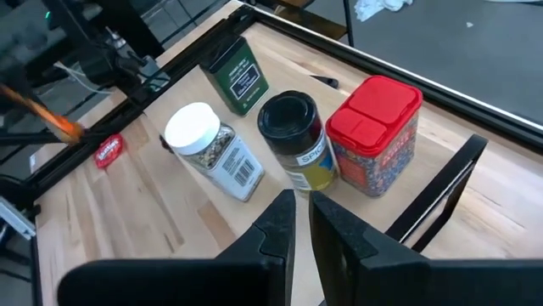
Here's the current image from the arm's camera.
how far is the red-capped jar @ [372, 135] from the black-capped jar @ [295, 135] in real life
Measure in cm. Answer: 5.4 centimeters
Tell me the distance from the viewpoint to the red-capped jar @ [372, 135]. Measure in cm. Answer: 19.0 centimeters
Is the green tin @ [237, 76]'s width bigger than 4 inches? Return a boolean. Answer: False
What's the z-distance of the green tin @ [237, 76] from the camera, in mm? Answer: 320 millimeters
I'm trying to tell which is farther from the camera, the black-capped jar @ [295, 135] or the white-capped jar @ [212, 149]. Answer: The white-capped jar
